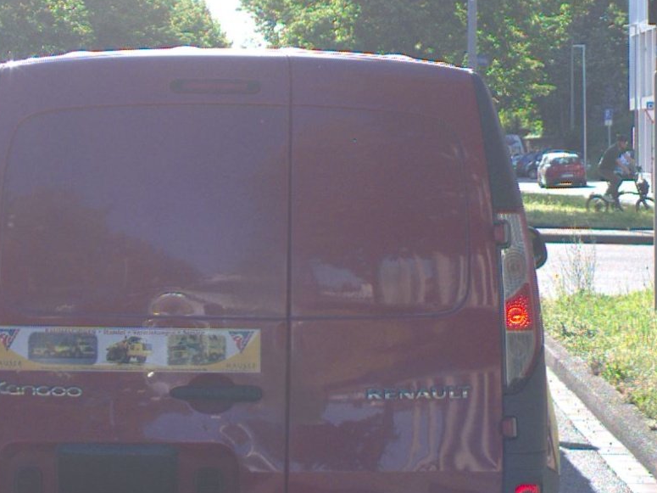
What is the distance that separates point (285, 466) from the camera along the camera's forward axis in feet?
24.5

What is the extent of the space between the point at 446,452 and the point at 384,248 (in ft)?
1.80

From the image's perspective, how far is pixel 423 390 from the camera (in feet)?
24.7

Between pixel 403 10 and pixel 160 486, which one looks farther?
pixel 403 10

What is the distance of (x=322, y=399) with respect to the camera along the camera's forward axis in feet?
24.6

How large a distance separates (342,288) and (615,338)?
13.2 m

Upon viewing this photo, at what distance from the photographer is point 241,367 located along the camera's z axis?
7479mm

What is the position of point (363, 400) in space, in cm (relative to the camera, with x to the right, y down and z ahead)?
(9, 39, 750)

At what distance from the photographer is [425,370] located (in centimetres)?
750

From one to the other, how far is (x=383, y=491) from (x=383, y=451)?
10 cm

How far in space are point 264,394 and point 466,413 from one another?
527 millimetres

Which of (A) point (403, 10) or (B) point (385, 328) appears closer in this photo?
(B) point (385, 328)

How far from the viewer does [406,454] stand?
7.52m

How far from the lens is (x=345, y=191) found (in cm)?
753

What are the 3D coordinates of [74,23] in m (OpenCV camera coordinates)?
(-6.72, -5.86, 76.87)

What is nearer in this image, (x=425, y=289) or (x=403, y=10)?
(x=425, y=289)

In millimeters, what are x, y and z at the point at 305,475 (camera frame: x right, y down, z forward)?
(-59, 586, 7508)

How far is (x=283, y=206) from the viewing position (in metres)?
7.49

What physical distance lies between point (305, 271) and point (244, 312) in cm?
20

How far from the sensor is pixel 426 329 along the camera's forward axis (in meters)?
7.52

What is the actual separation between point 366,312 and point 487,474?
0.52 metres
